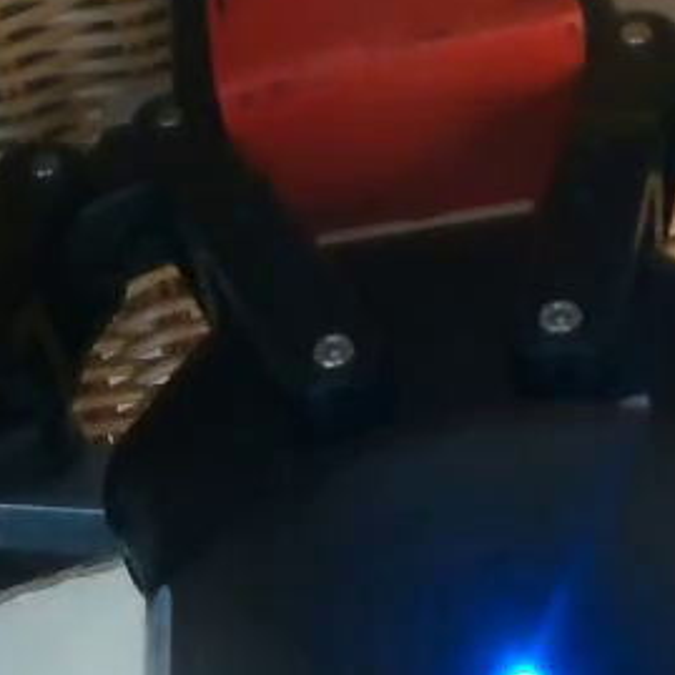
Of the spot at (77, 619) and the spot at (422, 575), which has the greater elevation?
The spot at (422, 575) is higher.
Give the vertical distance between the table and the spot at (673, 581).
It's 16.9 centimetres up.
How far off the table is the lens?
It's 22.7 centimetres up.
